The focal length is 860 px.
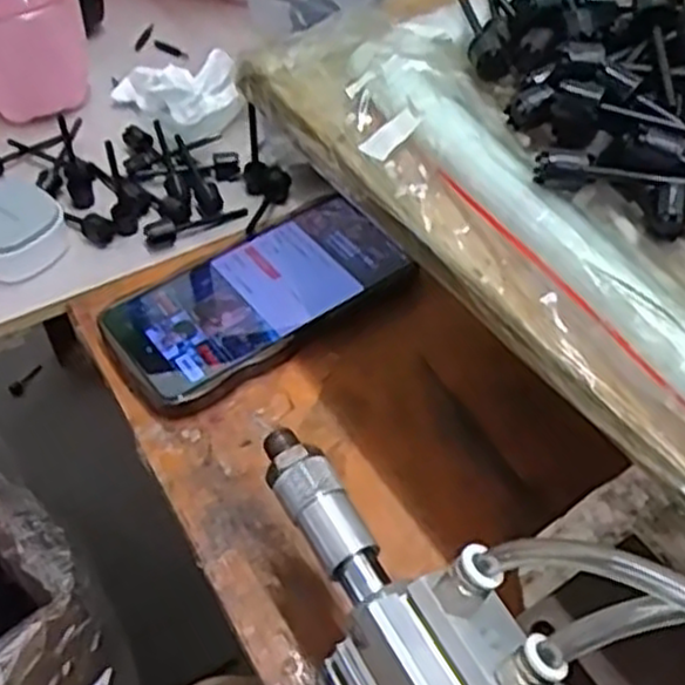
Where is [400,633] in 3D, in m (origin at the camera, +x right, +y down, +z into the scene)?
(0.018, 0.088, 0.263)

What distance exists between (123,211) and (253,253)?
0.090 meters

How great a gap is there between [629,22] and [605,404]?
0.562 ft

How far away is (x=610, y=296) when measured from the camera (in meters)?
0.275

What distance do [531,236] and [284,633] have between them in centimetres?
19.0

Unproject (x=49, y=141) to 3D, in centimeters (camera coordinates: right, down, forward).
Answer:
(-18.9, -13.0, 55.0)

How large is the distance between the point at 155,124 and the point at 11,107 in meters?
0.137

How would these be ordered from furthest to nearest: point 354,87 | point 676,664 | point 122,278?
1. point 122,278
2. point 354,87
3. point 676,664

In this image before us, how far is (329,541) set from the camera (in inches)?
12.05

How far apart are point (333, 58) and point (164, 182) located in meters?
0.179

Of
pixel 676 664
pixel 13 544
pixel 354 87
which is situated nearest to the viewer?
pixel 676 664

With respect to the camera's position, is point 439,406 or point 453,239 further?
point 439,406

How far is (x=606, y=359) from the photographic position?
10.62 inches

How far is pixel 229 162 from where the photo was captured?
532mm

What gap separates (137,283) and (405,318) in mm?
149

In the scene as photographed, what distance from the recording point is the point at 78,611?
2.104ft

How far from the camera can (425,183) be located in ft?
1.077

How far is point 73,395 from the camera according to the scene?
131.2cm

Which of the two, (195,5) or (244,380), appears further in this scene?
(195,5)

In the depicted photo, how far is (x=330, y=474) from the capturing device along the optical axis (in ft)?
1.058

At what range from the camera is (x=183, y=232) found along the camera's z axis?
1.640ft

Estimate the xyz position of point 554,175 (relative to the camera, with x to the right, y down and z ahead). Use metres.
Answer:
(0.073, -0.058, 0.301)

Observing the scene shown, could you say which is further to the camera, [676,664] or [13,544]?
[13,544]
